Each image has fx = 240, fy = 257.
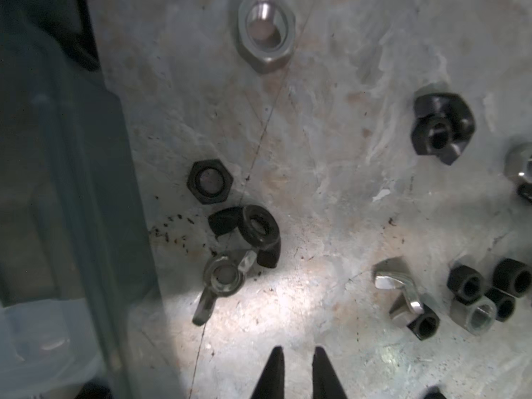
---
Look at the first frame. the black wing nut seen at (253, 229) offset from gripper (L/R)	left: 2 centimeters
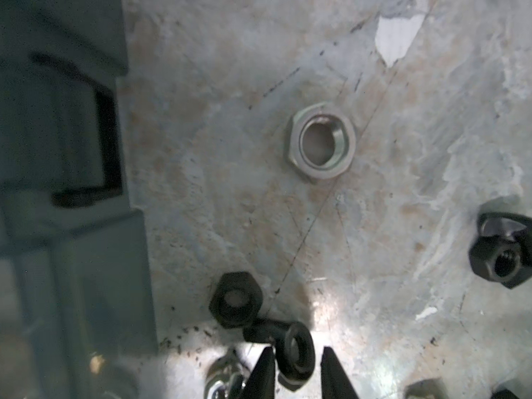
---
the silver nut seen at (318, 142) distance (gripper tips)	8 centimeters
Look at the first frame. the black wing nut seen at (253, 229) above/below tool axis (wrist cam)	up: 4 centimeters
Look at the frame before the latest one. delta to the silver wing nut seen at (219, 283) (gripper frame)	left: 4 centimeters, up: 1 centimeter, forward: 3 centimeters
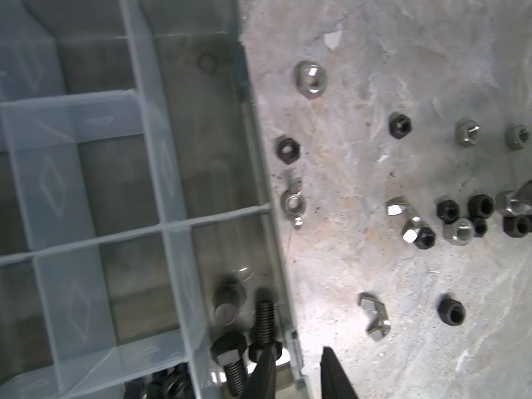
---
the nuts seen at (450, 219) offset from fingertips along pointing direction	14 centimeters
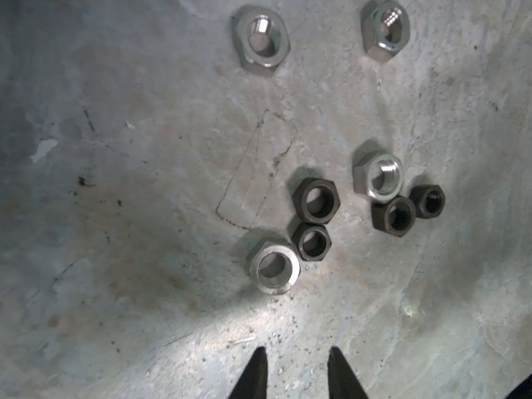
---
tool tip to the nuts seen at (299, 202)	6 centimeters
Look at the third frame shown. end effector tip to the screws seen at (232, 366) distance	11 centimeters
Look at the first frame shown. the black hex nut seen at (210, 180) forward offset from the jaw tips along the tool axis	5 centimeters
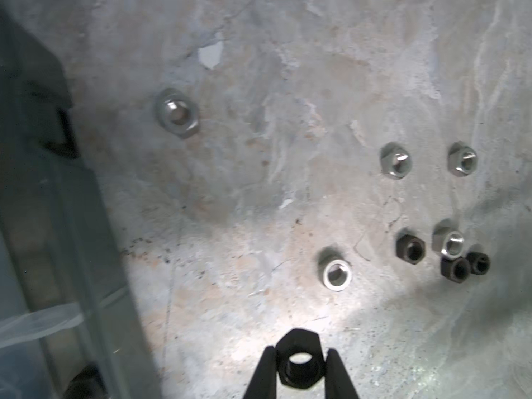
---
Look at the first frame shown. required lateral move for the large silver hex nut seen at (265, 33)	left
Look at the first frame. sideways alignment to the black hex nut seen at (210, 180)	left: 4 centimeters
